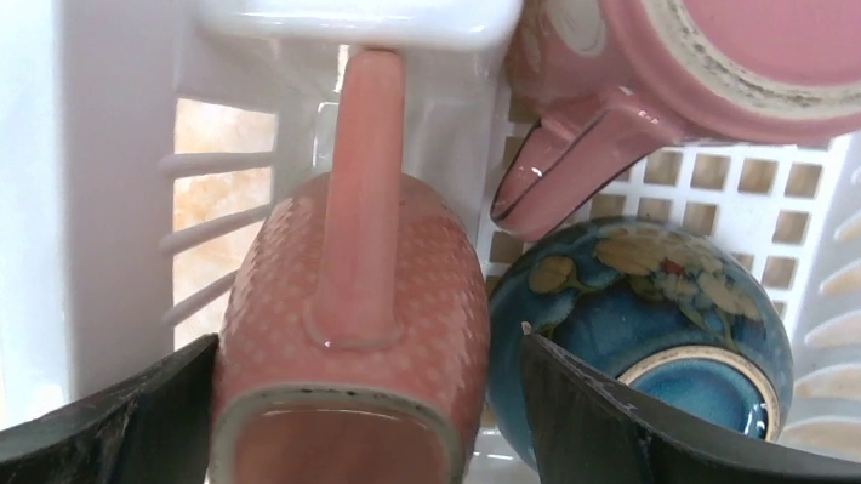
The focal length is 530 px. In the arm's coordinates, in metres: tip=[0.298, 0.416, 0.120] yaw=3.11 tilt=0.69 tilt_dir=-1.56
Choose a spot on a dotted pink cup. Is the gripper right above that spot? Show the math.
Dotted pink cup: at (359, 295)
Where the gripper would land: (373, 345)
Offset right in the image ≈ -0.001 m
Offset up in the image ≈ 0.024 m
Image right, in the arm's axes = (cos(yaw), sin(yaw)) = (cos(3.11), sin(3.11)) = (-1.000, 0.032)
Image up, in the arm's axes = (-sin(yaw), cos(yaw)) = (-0.032, -1.000)
Move = offset right · image right + offset up · image up = -0.001 · (-1.000, 0.032) + 0.024 · (-0.032, -1.000) = (0.000, -0.024) m
New position = tip + move = (0.298, 0.416) + (0.000, -0.024) = (0.298, 0.392) m
Length of the move = √(0.000² + (-0.024)²) = 0.024 m
Lined up (within 0.02 m)? 0.024 ≥ 0.02, so no
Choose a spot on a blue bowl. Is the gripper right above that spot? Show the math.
Blue bowl: at (649, 324)
Where the gripper would land: (373, 345)
Offset right in the image ≈ 0.089 m
Offset up in the image ≈ 0.000 m
Image right, in the arm's axes = (cos(yaw), sin(yaw)) = (cos(3.11), sin(3.11)) = (-1.000, 0.032)
Image up, in the arm's axes = (-sin(yaw), cos(yaw)) = (-0.032, -1.000)
Move = offset right · image right + offset up · image up = 0.089 · (-1.000, 0.032) + 0.000 · (-0.032, -1.000) = (-0.089, 0.003) m
New position = tip + move = (0.298, 0.416) + (-0.089, 0.003) = (0.209, 0.419) m
Length of the move = √((-0.089)² + 0.003²) = 0.089 m
Lined up (within 0.02 m)? 0.089 ≥ 0.02, so no
